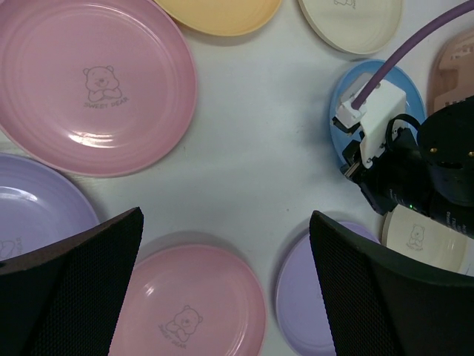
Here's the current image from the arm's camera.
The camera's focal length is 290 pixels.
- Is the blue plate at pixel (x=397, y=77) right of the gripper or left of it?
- Confirmed: right.
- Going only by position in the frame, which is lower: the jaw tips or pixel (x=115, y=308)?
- Pixel (x=115, y=308) is lower in the frame.
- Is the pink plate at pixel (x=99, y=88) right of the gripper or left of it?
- Confirmed: left.
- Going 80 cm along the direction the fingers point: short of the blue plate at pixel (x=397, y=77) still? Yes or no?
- no
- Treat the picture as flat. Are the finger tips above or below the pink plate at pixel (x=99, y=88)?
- In the picture, the finger tips are below the pink plate at pixel (x=99, y=88).
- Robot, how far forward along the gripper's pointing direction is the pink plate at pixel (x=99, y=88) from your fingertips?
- 7.4 in forward.
